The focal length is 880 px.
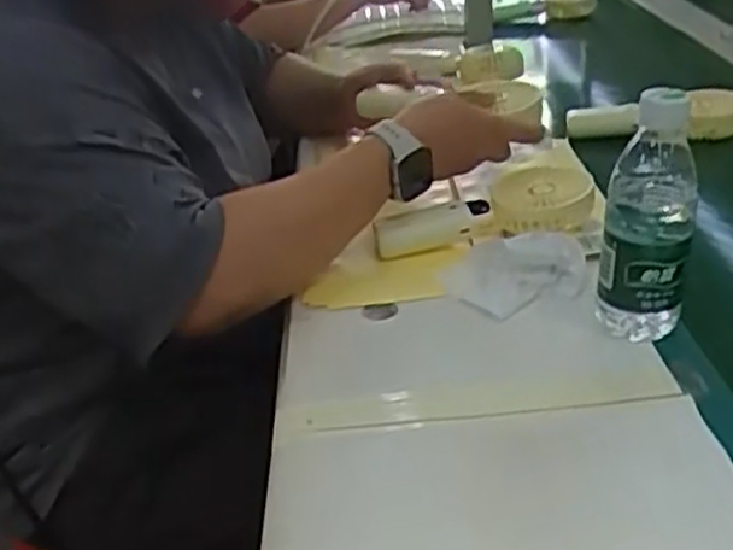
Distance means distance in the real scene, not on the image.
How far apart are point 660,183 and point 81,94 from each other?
45.3 centimetres

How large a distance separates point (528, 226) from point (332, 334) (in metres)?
0.201

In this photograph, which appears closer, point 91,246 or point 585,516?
point 585,516

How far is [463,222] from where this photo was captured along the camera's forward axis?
2.482ft

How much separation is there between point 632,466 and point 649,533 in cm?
4.9

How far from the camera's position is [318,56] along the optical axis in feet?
4.502

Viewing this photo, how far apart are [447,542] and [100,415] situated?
365 millimetres

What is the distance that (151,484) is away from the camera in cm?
77.0

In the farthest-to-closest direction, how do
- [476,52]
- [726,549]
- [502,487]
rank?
[476,52] → [502,487] → [726,549]

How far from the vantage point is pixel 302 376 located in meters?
0.656

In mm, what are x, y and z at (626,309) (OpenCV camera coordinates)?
(185, 24, 629)

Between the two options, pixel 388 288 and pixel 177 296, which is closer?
pixel 177 296

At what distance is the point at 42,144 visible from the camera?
670 mm

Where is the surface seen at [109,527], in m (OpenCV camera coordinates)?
(-0.234, 0.230, 0.802)

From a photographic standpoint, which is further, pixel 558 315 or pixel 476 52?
pixel 476 52

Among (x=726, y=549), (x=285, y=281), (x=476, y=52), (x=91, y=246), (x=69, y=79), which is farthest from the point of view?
(x=476, y=52)

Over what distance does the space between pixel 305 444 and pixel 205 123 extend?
0.449m

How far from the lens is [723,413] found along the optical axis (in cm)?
57.4

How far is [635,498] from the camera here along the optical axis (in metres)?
0.499

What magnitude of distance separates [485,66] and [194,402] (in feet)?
2.396

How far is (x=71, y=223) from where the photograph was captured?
65.6 cm

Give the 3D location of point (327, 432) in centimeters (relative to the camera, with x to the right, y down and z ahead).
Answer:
(-2.6, 10.4, 58.3)

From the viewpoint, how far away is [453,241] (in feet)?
2.488
